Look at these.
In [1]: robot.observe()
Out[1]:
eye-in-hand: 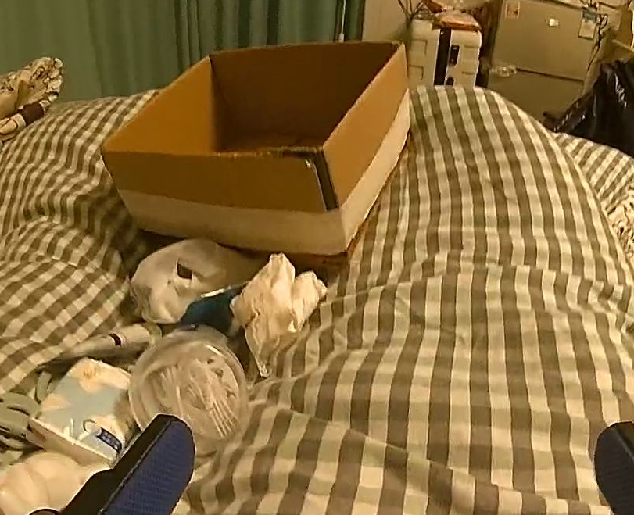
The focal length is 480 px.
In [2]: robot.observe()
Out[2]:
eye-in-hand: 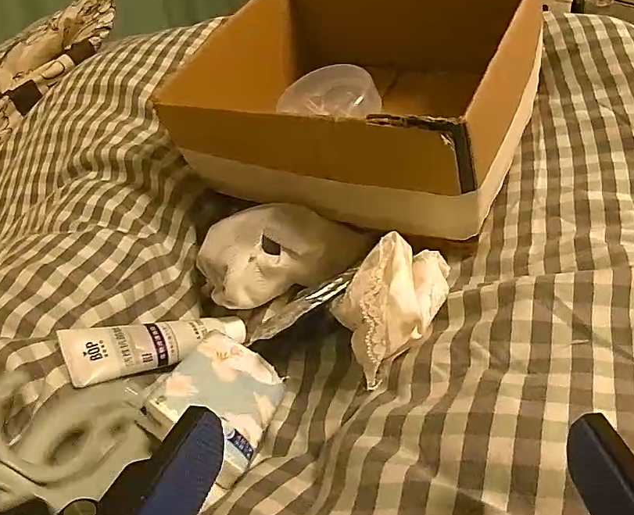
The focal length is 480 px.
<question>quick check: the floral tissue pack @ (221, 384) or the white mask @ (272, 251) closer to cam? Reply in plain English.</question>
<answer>Of the two, the floral tissue pack @ (221, 384) and the white mask @ (272, 251), the one nearest the camera is the floral tissue pack.</answer>
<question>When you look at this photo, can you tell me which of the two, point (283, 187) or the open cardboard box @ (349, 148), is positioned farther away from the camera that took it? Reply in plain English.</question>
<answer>Out of point (283, 187) and the open cardboard box @ (349, 148), the one further from the camera is point (283, 187).</answer>
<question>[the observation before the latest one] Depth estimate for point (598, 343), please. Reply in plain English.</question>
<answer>In camera coordinates, point (598, 343) has a depth of 22.6 cm.</answer>
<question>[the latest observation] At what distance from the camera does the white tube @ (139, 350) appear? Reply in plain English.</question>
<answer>Along the camera's viewing axis, the white tube @ (139, 350) is 24.2 cm out.</answer>
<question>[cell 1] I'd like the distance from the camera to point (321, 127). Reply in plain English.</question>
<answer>The depth of point (321, 127) is 49.7 cm.</answer>
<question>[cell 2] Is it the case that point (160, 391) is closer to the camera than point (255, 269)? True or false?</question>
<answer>true</answer>
